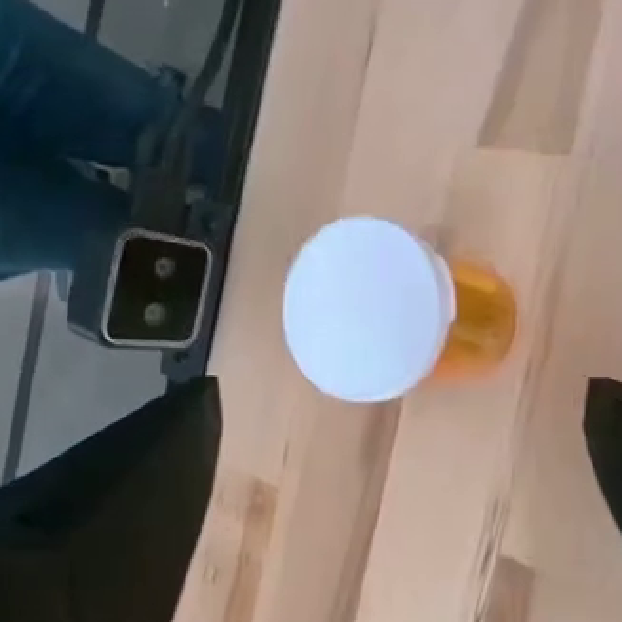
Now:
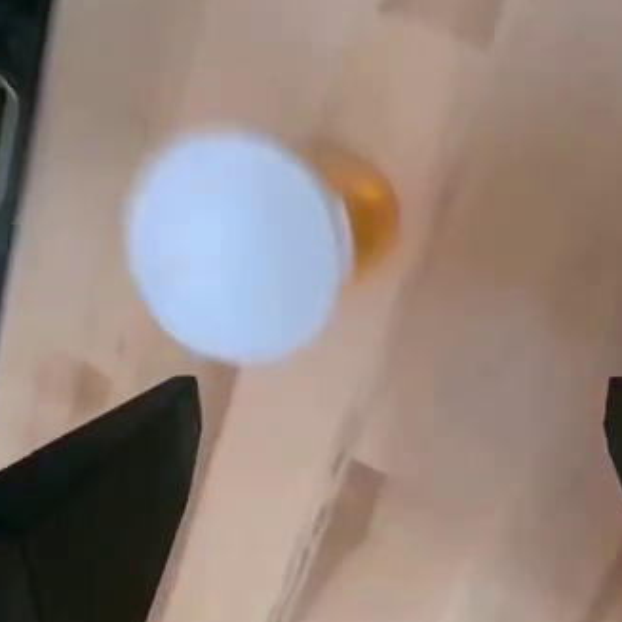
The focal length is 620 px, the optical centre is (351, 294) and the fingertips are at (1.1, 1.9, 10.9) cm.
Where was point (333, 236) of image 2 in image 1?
[436, 285]
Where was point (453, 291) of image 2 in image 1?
[575, 374]
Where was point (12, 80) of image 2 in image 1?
[212, 248]
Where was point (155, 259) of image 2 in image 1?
[305, 325]
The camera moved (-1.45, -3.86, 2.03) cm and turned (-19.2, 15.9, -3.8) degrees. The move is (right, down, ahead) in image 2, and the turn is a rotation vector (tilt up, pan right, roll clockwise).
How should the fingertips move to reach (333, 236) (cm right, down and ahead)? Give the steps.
Same point in image 1: (436, 285)
Lens distortion: small
With the camera's turn undone = (436, 285) rotated by (19.2, -15.9, 3.8) degrees = (269, 67)
Disparity in y = 67 - 236 = -169 px
Pixels from centre = 67 - 294 = -227 px
Depth = (focal length * move down - pixels from centre * move ahead) / disparity = (620 * (-3.86) - (-227) * 2.03) / (-169) = (-2393.2 - (-460.81)) / (-169) = -1932.39 / (-169) = 11.4 cm
Right of the camera = (x - centre x) * depth / focal length = (333 - 351) * 11.4 / 620 = -0.3 cm
Down from the camera = (y - centre y) * depth / focal length = (236 - 294) * 11.4 / 620 = -1.1 cm
From the fingertips = (right, down, depth) - fingertips = (-0.3, -1.1, 11.4) - (1.1, 1.9, 10.9) = (-1.4, -3.0, 0.5) cm
Would closing now pinch that exact spot? no
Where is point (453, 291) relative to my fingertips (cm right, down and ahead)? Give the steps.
Same point in image 1: (575, 374)
Lens distortion: small
With the camera's turn undone = (575, 374) rotated by (19.2, -15.9, 3.8) degrees = (395, 173)
Disparity in y = 173 - 291 = -118 px
Pixels from centre = 173 - 294 = -121 px
Depth = (focal length * move down - pixels from centre * move ahead) / disparity = (620 * (-3.86) - (-121) * 2.03) / (-118) = (-2393.2 - (-245.63)) / (-118) = -2147.57 / (-118) = 18.2 cm
Right of the camera = (x - centre x) * depth / focal length = (453 - 351) * 18.2 / 620 = 3.0 cm
Down from the camera = (y - centre y) * depth / focal length = (291 - 294) * 18.2 / 620 = -0.1 cm
From the fingertips = (right, down, depth) - fingertips = (3.0, -0.1, 18.2) - (1.1, 1.9, 10.9) = (1.9, -2.0, 7.3) cm
Would closing now pinch that exact spot? no
